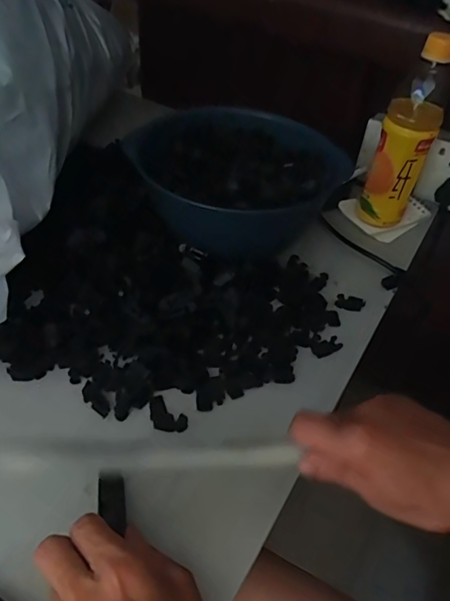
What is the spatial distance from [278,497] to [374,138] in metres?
0.511

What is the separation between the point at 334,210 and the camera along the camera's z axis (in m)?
0.608

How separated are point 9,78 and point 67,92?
0.108 metres

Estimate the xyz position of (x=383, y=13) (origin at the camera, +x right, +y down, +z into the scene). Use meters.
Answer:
(0.176, -0.317, 0.519)

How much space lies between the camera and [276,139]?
22.34 inches

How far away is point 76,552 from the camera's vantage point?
257 mm

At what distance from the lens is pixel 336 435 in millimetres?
281

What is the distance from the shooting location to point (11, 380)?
1.284 feet

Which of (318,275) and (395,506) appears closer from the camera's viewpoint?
(395,506)

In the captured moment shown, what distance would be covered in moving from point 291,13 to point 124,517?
1.895 feet

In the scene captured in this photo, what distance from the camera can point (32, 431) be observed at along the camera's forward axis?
14.54 inches

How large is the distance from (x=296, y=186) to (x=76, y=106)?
26.5cm

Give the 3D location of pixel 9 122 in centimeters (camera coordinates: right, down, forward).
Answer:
(-18.9, -15.5, 41.0)

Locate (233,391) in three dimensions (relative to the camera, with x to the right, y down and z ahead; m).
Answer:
(0.007, 0.077, 0.402)

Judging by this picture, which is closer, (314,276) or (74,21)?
(314,276)

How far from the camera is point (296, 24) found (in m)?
0.576

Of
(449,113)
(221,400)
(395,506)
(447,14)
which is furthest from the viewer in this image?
(449,113)

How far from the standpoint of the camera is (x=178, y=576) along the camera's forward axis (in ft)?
0.867

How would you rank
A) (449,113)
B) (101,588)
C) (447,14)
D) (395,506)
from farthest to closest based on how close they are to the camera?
(449,113) → (447,14) → (395,506) → (101,588)

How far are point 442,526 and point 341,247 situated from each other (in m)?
0.346

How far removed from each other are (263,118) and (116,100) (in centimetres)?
27.5

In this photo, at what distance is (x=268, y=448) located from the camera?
1.011 ft

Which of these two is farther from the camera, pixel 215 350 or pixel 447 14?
pixel 447 14
